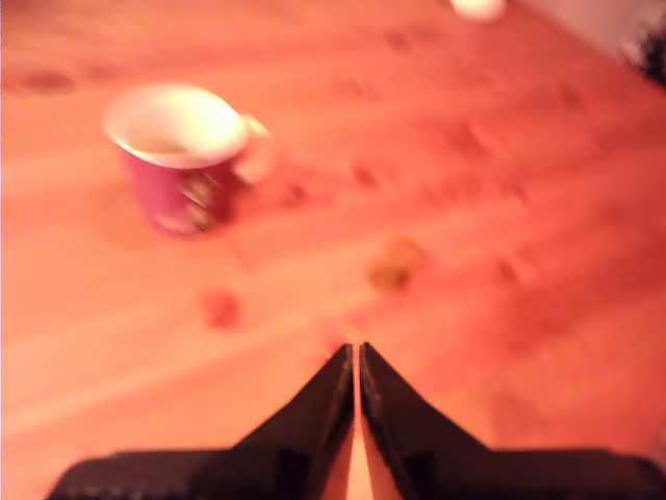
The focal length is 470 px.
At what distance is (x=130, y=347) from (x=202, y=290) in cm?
5.9

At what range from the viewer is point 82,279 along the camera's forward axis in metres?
0.322

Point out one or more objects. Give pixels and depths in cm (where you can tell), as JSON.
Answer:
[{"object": "capsule", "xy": [394, 265], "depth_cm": 37.0}, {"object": "cup", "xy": [185, 156]}]

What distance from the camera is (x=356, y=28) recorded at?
0.618 m

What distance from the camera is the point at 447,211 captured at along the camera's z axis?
1.373 ft

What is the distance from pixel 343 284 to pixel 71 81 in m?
0.345

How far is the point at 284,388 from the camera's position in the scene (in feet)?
0.966

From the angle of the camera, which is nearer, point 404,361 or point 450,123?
point 404,361

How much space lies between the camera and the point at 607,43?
2.314 ft

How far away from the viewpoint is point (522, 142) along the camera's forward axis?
50.3 centimetres

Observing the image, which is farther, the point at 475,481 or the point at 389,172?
the point at 389,172

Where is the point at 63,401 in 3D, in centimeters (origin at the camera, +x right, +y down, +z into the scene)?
(-15.6, 8.5, 27.1)

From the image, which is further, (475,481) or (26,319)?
(26,319)

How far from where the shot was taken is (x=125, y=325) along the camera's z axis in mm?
306

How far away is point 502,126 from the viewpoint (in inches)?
20.37

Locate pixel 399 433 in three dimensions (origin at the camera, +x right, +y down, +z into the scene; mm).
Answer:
(11, 31, 81)

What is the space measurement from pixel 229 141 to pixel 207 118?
0.164ft

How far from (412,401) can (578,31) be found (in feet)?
2.613
